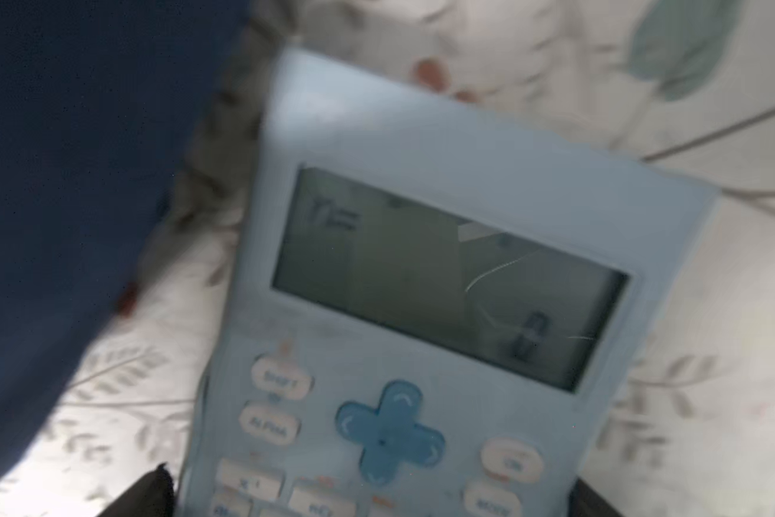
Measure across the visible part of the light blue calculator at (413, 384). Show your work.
Physical span ≈ 7.6 cm
Edges: (217, 338), (597, 429)
Span in the image = √((597 − 217)² + (429 − 338)²) = 391 px
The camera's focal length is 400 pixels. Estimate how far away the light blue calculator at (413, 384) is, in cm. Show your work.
Distance = focal length × physical span / span in the image = 400 × 7.6 / 391 = 7.8 cm
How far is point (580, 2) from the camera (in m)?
0.07
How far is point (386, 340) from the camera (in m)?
0.08
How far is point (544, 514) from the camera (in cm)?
8.1
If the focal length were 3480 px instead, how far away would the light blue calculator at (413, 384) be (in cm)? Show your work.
Distance = focal length × physical span / span in the image = 3480 × 7.6 / 391 = 67.6 cm
